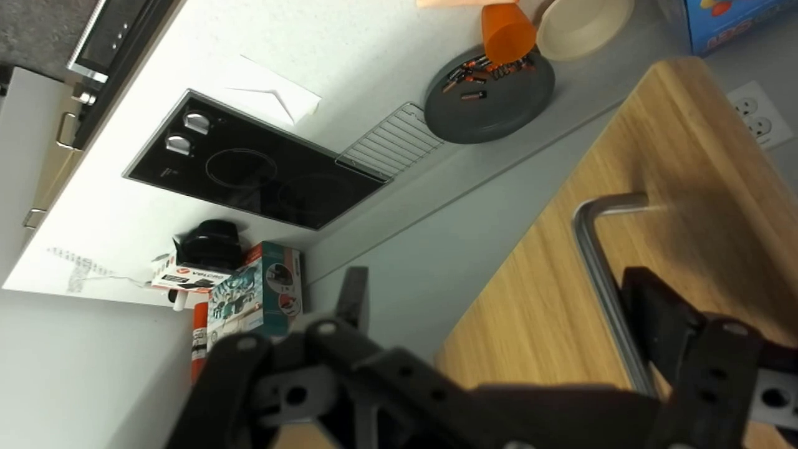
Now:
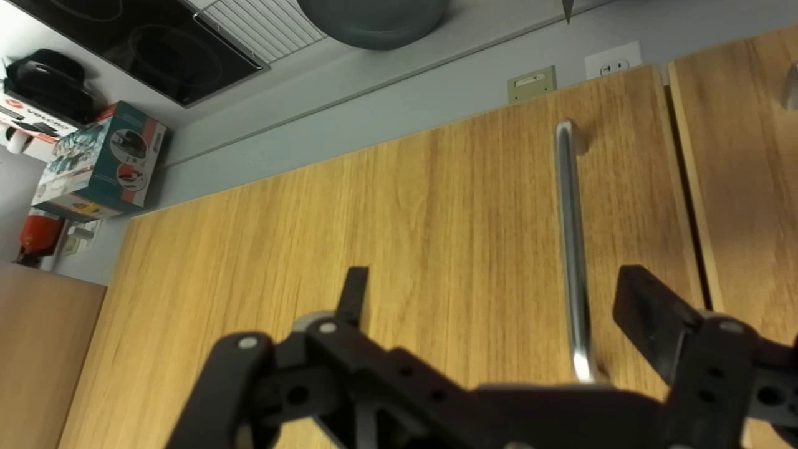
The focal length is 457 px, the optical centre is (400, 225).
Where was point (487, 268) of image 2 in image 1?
out of view
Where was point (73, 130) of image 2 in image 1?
[227, 277]
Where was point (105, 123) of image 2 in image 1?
[256, 264]
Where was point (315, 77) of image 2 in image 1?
[434, 175]
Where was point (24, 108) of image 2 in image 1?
[190, 272]
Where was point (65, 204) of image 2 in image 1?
hidden
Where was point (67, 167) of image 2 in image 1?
[233, 311]
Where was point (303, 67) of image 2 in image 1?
[422, 170]
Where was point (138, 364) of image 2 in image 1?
out of view
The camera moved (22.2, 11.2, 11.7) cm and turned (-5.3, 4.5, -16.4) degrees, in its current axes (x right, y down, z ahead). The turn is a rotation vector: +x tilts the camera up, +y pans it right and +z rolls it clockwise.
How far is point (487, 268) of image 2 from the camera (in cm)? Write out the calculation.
Same point in image 1: out of view, so can't triangulate
Depth by eye ≈ 21.5 cm
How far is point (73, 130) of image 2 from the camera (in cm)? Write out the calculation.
Same point in image 1: (227, 277)
Lens distortion: small
Without the rotation = (227, 277) rotated by (5.3, -4.5, 16.4) degrees = (183, 178)
Disparity in x = 183 − 73 = 110 px
Pixels from centre = 183 − 400 = -217 px
Depth = (focal length × move right − pixels from centre × move ahead) ÷ disparity = (457 × 22.2 − (-217) × 11.7) ÷ 110 = (10145.4 − (-2538.9)) ÷ 110 = 12684.3 ÷ 110 = 115.3 cm
